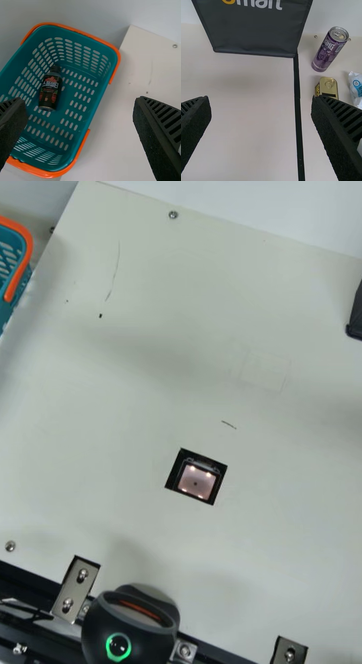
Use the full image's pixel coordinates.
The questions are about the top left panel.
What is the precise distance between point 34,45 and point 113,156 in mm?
384

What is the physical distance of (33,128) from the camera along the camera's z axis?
0.52 m

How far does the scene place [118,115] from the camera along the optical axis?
1.338ft

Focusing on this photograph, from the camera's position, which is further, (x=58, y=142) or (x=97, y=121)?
(x=58, y=142)

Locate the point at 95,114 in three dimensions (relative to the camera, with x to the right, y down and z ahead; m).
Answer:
(0.014, 0.066, 0.406)

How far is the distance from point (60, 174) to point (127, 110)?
0.758 feet

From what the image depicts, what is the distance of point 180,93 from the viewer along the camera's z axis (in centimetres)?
43.9

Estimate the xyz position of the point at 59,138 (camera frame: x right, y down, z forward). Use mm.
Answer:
(-109, 167, 513)

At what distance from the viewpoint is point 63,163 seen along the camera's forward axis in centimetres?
31.3

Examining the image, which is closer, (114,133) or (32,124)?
(114,133)

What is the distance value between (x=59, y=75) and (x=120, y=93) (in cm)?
23.6

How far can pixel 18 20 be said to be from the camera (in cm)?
46.7

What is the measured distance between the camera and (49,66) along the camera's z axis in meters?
0.56

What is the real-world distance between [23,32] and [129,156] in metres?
0.51

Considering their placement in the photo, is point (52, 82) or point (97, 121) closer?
point (97, 121)

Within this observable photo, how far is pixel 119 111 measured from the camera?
412mm

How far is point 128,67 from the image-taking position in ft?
1.51

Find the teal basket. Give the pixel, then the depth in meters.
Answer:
(94, 94), 0.575 meters

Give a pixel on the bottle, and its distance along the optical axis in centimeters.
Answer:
[50, 88], 50.3 centimeters
